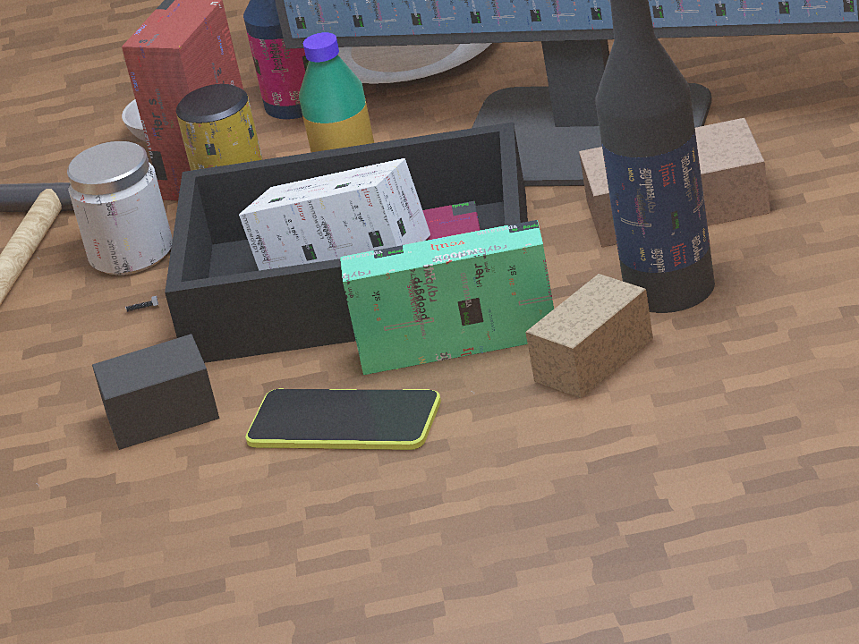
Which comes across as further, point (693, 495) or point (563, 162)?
point (563, 162)

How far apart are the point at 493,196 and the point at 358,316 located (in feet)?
0.880

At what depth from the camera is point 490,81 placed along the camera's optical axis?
2.541 m

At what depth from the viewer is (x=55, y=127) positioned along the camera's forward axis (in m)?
2.615

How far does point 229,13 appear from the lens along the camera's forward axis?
108.82 inches

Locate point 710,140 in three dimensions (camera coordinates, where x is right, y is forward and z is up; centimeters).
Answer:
(24.5, 227.0, 15.8)

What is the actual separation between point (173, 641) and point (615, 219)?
1.700 ft

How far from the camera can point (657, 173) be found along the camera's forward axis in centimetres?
208.3

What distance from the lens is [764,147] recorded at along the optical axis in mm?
2351

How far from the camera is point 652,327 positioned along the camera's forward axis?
84.32 inches

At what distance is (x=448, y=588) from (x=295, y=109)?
2.508 ft

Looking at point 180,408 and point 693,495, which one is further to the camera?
point 180,408

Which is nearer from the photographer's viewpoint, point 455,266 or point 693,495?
point 693,495

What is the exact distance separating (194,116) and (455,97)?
1.025 ft

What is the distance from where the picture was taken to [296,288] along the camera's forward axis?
85.44 inches

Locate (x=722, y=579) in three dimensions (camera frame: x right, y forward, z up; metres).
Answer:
(0.209, 1.863, -0.184)

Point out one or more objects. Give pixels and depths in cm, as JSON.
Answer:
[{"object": "bolt", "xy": [144, 305], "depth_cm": 229.5}]

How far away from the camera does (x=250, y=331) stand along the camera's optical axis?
7.197ft
